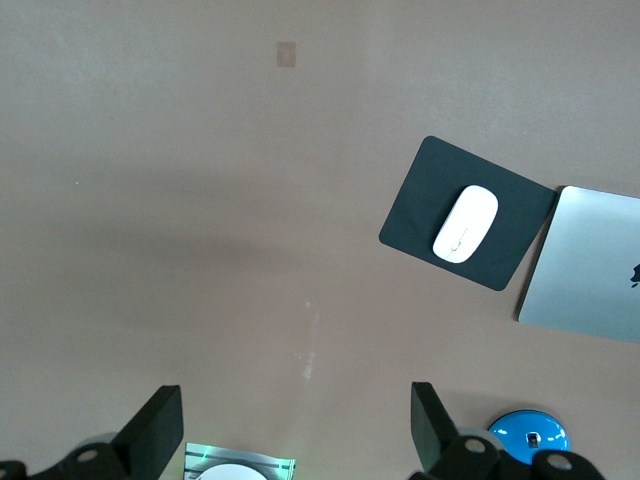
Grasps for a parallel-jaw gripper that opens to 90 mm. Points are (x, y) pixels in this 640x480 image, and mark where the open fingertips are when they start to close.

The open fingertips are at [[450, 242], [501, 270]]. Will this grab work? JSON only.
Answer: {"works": false, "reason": "finger_hits_object"}

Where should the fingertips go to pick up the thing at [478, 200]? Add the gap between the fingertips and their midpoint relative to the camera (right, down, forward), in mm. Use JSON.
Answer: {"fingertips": [[434, 210], [485, 243]], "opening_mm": 90, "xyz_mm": [195, -24, 549]}

